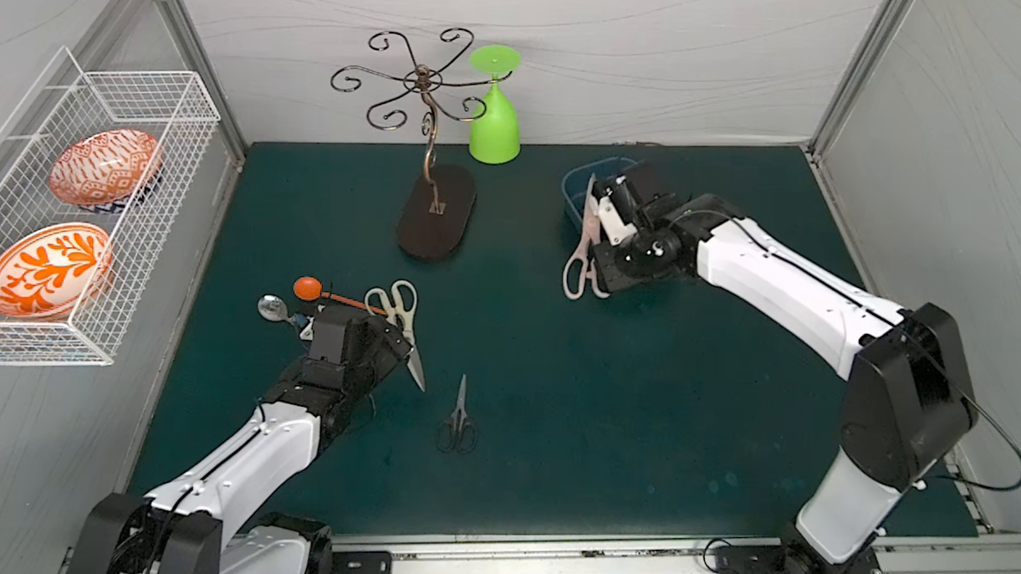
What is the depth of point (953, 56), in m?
0.909
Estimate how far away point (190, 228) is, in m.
1.145
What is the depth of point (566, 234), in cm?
112.4
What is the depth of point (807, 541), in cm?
65.4
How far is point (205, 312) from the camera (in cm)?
100.6
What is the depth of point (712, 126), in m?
1.227
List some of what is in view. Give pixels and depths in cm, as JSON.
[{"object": "white hello kitty spoon", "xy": [273, 308], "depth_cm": 98.8}, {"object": "orange patterned bowl", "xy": [98, 170], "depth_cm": 73.6}, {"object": "copper cup holder stand", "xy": [436, 221], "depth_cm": 110.8}, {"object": "small black scissors", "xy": [456, 431], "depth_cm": 87.2}, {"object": "white wire basket", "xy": [65, 215], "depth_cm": 71.9}, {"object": "green plastic goblet", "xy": [495, 125], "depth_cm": 94.5}]
